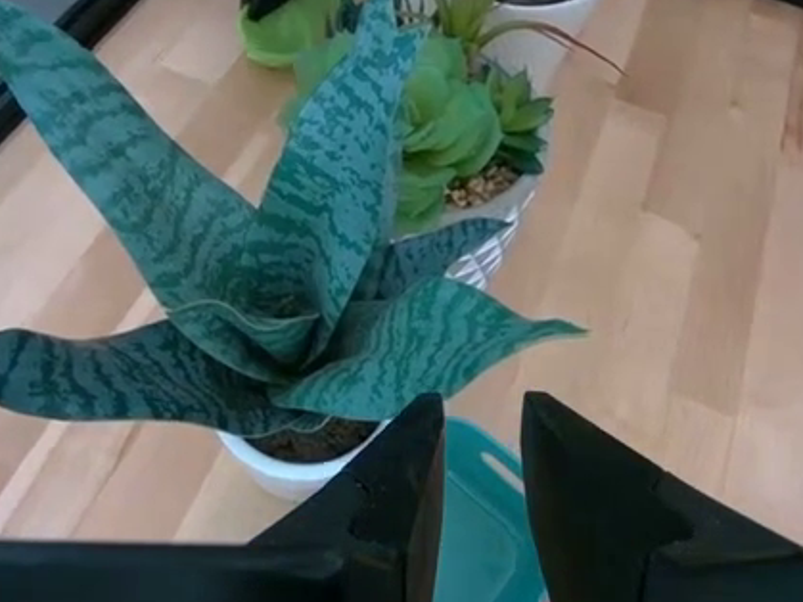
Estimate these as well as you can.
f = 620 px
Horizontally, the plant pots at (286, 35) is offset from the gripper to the left.
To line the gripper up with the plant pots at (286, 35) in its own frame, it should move 115 mm to the left and 90 mm up.
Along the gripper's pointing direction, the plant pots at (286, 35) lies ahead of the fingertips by 420 mm.
